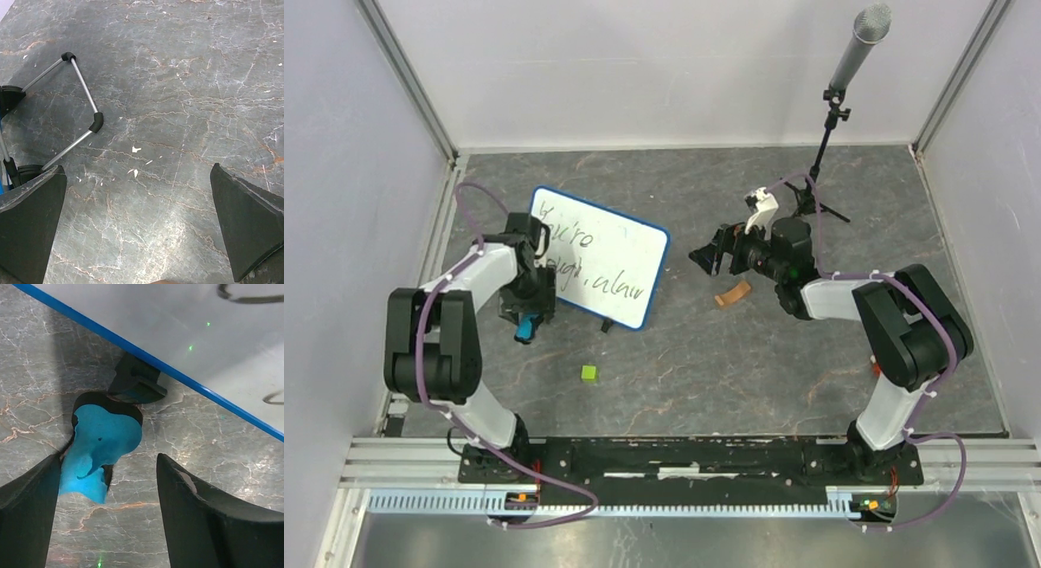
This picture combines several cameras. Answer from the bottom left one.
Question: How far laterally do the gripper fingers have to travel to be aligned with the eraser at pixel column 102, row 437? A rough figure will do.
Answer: left: 2 mm

